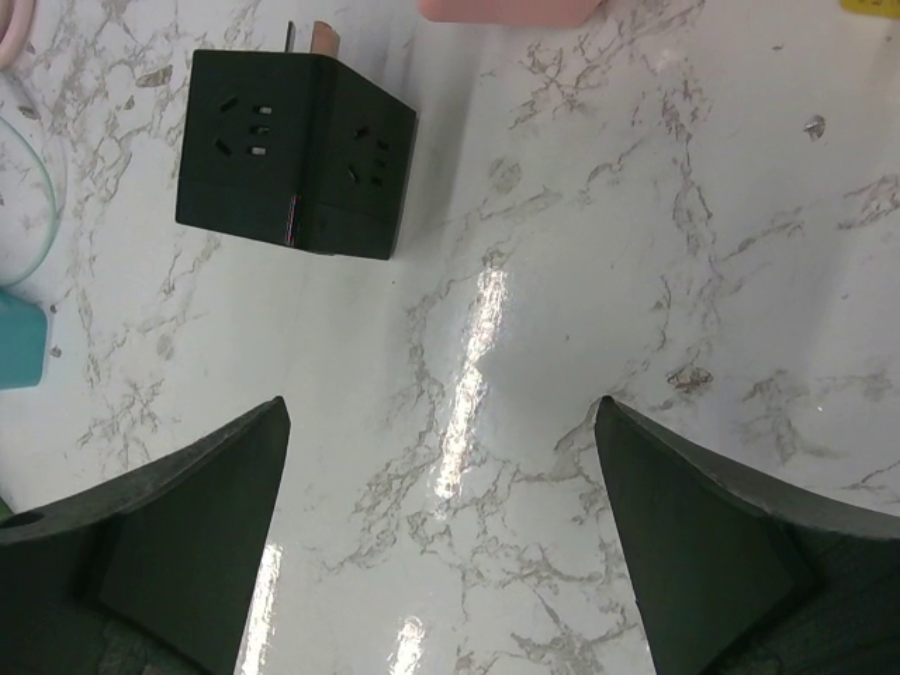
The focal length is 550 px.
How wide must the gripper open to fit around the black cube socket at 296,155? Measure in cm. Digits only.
5.7
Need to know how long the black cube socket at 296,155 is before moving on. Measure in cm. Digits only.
8.0
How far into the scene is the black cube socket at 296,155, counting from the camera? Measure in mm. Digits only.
166
